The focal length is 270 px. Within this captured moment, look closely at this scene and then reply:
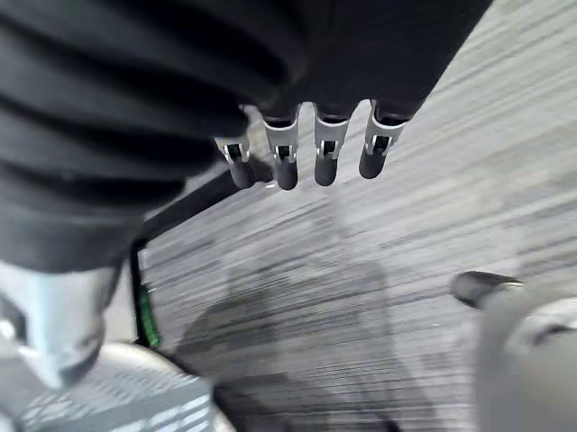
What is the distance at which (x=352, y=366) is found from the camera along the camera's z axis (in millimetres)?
572

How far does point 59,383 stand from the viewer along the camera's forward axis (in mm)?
134

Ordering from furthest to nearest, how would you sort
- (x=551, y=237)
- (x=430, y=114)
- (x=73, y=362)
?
1. (x=430, y=114)
2. (x=551, y=237)
3. (x=73, y=362)

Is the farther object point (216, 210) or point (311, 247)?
point (216, 210)

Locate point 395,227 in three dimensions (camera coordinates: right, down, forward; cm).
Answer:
(24.1, 0.1, 57.7)

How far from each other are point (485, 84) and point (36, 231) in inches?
28.25

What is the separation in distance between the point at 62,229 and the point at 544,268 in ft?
2.089

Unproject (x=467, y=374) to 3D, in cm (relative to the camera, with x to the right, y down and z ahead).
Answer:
(33.0, 26.4, 48.0)

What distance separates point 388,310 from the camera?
55.7 centimetres

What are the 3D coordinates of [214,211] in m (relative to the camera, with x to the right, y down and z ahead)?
(-0.207, -0.045, 0.835)

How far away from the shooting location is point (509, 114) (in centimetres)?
51.2

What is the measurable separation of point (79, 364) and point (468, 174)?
2.079 ft

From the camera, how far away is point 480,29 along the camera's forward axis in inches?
21.68

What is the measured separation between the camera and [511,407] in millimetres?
168

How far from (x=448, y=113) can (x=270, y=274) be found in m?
0.534

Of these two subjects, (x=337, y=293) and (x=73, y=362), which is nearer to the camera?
(x=73, y=362)

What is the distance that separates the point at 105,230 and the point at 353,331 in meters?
0.590

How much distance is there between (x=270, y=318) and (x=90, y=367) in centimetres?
57.0

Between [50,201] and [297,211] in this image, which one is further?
[297,211]

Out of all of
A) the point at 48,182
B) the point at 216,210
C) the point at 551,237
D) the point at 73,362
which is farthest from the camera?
the point at 216,210

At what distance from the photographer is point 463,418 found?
47.2 cm

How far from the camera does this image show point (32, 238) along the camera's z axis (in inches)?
2.78

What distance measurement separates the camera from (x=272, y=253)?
2.329ft
